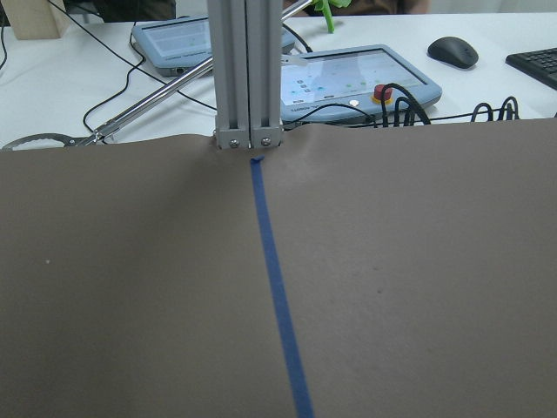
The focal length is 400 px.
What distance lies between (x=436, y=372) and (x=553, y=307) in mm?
110

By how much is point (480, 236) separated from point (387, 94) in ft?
1.152

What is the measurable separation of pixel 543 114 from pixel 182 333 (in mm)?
720

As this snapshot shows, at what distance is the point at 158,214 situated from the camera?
1.144 feet

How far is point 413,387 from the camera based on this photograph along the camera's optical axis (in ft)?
0.810

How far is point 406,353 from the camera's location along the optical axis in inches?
10.36

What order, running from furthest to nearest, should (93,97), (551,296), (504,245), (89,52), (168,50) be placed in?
1. (89,52)
2. (168,50)
3. (93,97)
4. (504,245)
5. (551,296)

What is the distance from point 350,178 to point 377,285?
124 mm

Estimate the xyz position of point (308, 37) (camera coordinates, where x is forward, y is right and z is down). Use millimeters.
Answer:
(922, 69, -394)

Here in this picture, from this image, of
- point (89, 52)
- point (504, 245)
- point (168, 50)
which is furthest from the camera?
point (89, 52)

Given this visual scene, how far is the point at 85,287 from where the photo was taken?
11.53 inches

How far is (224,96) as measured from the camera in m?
0.378

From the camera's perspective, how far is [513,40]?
0.944 m

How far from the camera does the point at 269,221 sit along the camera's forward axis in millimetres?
346

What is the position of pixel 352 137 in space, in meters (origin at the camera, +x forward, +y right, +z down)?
(0.440, 0.080, -0.080)

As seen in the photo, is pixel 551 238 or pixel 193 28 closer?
pixel 551 238

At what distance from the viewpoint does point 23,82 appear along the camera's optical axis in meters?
0.734

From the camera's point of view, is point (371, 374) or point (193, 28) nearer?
point (371, 374)

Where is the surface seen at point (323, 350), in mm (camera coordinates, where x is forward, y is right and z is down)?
(263, 29, 91)

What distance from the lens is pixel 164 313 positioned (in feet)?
0.919

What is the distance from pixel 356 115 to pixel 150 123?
32.4 cm

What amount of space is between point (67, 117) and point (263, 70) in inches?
17.16

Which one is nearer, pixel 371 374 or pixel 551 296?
pixel 371 374
